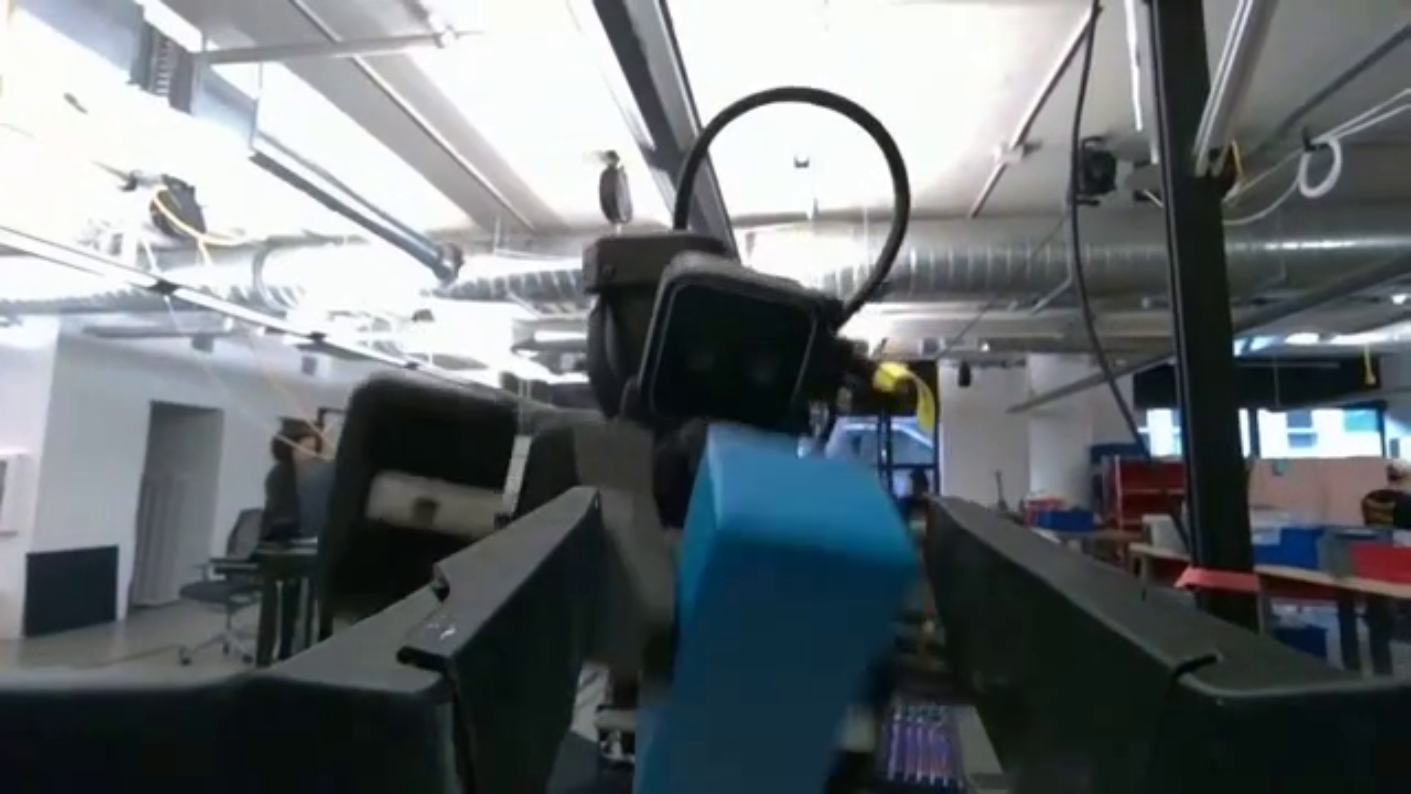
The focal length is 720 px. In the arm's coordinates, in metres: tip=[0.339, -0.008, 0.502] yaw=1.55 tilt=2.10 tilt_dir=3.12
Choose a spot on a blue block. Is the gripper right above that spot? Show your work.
Blue block: at (801, 563)
Where the gripper would land: (779, 631)
Offset right in the picture ≈ 0.002 m
Offset up in the picture ≈ -0.011 m (measured in the arm's xy plane; from this camera angle, the point appears above the landing spot)
Picture right, in the arm's axes = (cos(yaw), sin(yaw)) = (cos(1.55), sin(1.55)) = (0.021, 1.000)
Picture up, in the arm's axes = (-sin(yaw), cos(yaw)) = (-1.000, 0.021)
Move = offset right × picture right + offset up × picture up = 0.002 × (0.021, 1.000) + (-0.011) × (-1.000, 0.021) = (0.011, 0.002) m
New position = tip + move = (0.339, -0.008) + (0.011, 0.002) = (0.350, -0.006) m
Length of the move = √(0.011² + 0.002²) = 0.011 m
Lined up (within 0.02 m)? 0.011 < 0.02, so yes
